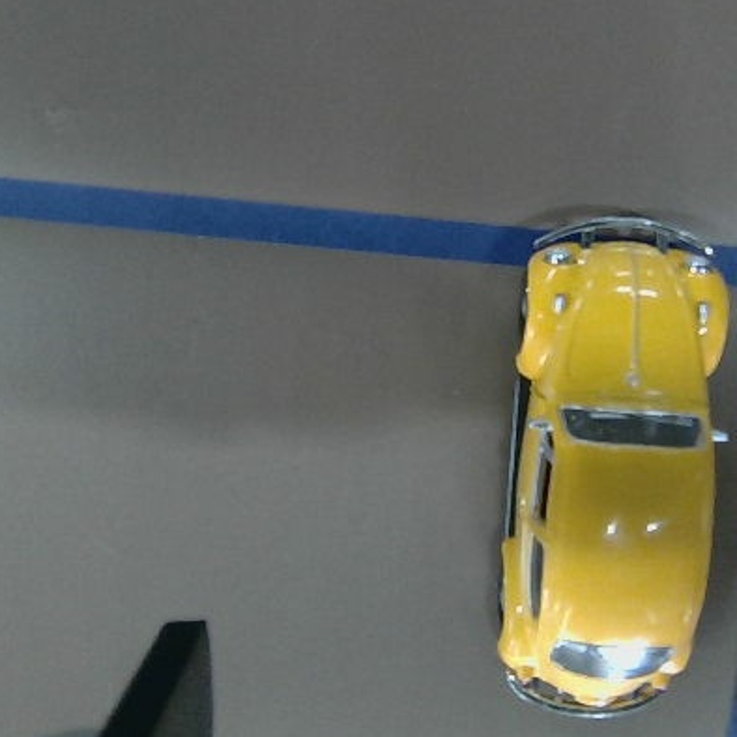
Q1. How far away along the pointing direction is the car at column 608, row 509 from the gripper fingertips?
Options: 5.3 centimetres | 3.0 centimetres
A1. 3.0 centimetres

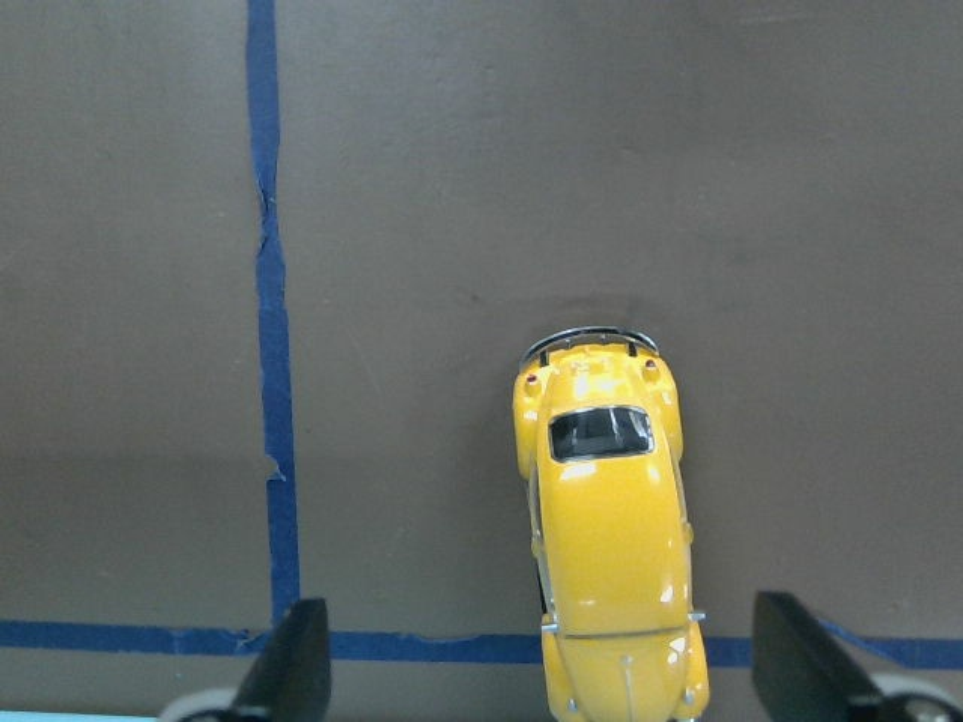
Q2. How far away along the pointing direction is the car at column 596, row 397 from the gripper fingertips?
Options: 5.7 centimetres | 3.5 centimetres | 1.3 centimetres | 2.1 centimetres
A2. 3.5 centimetres

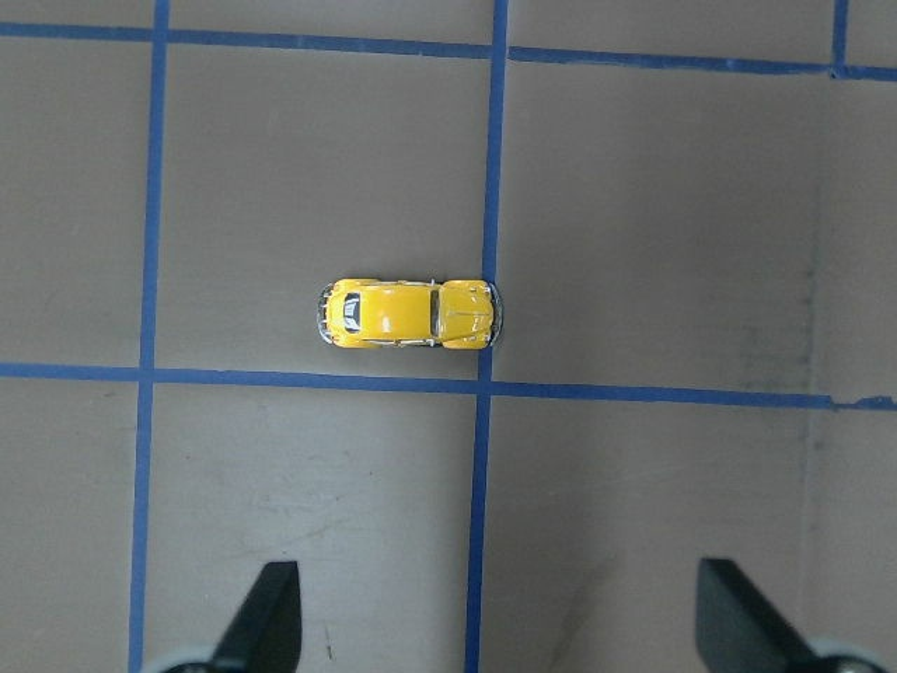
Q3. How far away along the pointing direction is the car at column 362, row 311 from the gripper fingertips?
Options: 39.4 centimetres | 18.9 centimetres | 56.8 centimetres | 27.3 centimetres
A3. 27.3 centimetres

